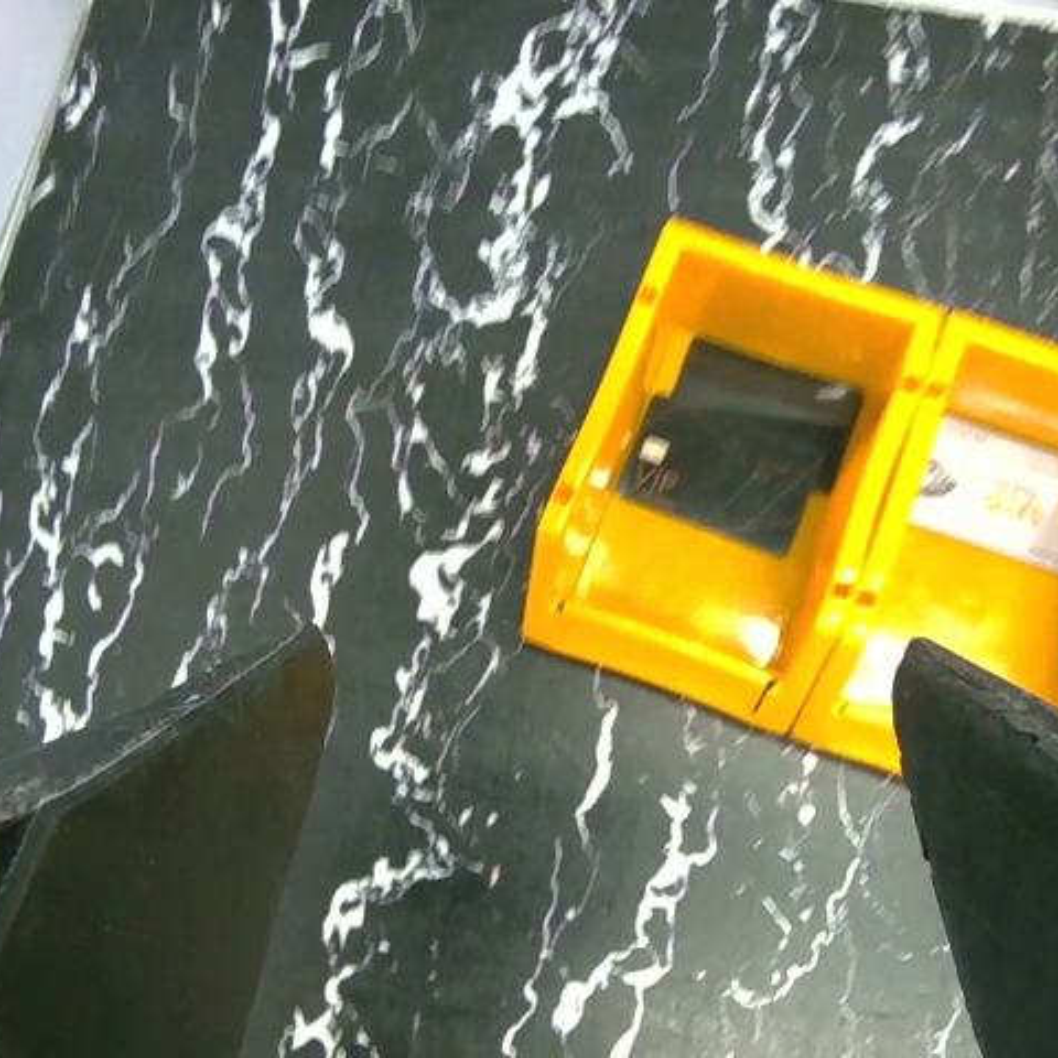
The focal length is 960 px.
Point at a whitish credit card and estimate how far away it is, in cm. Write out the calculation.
Pixel: (1017, 497)
Endpoints: (996, 552), (1032, 446)
Apparent size = √((1032 − 996)² + (552 − 446)²) = 112 px
Physical size ≈ 5.3 cm
Distance = focal length × physical size / apparent size = 960 × 5.3 / 112 = 45.4 cm
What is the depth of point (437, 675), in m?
0.437
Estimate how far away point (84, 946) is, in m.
0.082
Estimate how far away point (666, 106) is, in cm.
49.1
